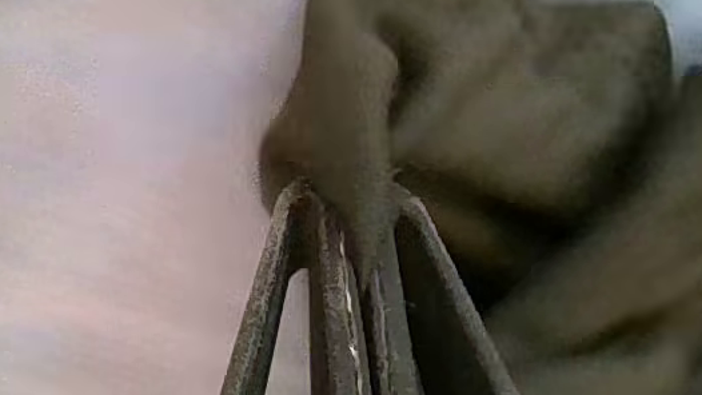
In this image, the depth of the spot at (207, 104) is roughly 18 cm.
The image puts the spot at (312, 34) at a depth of 17 cm.
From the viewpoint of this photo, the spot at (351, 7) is 17 cm away.
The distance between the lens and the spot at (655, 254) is 19 cm.
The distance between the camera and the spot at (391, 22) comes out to 17 cm.
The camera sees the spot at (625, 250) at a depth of 19 cm.
